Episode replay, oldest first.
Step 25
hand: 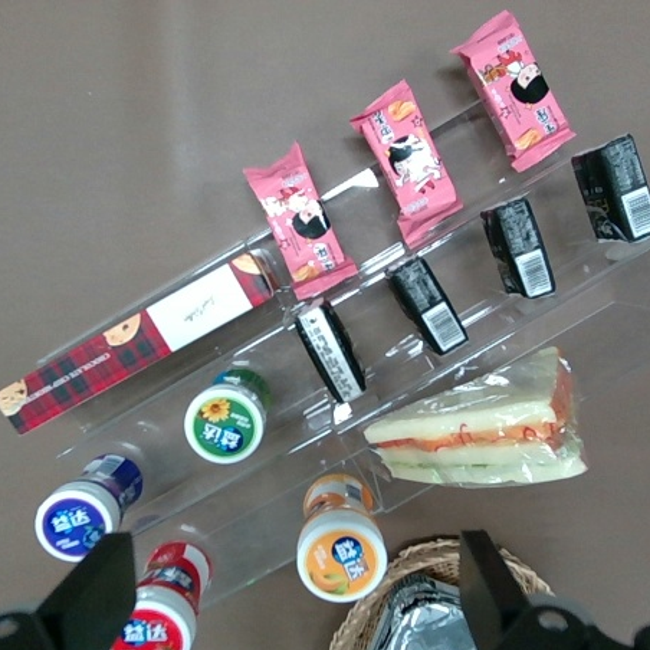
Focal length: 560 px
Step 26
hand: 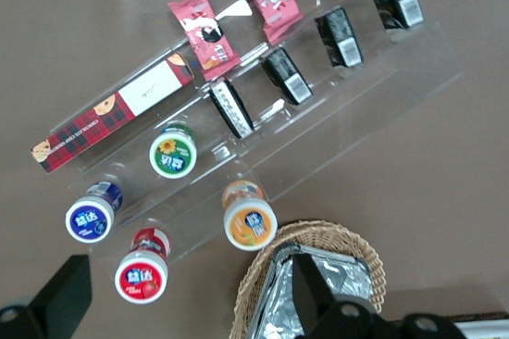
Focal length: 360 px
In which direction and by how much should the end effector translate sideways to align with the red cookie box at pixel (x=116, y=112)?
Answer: left by 4.9 in
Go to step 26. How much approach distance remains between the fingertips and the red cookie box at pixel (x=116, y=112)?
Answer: 12.5 in
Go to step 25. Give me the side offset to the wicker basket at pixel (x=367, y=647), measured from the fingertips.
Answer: right by 1.4 in
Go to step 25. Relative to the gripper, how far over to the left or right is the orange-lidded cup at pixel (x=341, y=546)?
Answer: right by 0.5 in
